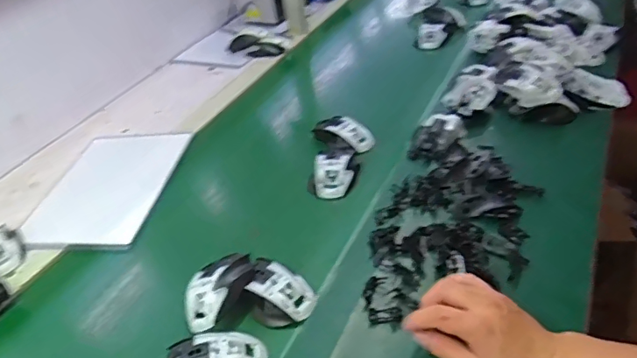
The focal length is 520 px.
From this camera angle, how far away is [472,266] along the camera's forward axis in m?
0.632

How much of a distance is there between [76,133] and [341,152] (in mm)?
554

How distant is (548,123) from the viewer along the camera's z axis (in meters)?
0.890

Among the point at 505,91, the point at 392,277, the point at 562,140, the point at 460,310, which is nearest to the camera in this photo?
the point at 460,310

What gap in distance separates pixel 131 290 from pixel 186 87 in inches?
22.38

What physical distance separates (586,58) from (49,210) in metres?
1.012

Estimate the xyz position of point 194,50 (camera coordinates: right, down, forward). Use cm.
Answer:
(-30.0, -31.3, 126.2)

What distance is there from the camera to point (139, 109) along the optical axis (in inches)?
43.27

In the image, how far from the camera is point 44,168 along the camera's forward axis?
96.6 centimetres

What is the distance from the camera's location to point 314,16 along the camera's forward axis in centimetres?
139.1

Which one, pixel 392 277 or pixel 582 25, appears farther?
pixel 582 25

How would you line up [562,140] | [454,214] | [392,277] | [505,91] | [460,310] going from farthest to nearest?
[505,91]
[562,140]
[454,214]
[392,277]
[460,310]

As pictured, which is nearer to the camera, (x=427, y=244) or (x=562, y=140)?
(x=427, y=244)

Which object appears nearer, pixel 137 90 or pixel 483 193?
pixel 483 193

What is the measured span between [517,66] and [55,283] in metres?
0.817

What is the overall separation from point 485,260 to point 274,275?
0.266m

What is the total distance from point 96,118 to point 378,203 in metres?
0.648

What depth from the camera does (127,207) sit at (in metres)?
0.812

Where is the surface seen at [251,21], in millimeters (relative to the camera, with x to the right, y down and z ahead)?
(-180, -420, 1384)

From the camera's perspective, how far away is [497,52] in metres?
1.021

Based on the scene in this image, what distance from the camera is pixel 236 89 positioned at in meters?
1.094

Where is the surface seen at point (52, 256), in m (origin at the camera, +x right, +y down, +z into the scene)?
(-0.391, 0.113, 0.759)

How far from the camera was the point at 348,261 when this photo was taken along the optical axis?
2.269 feet
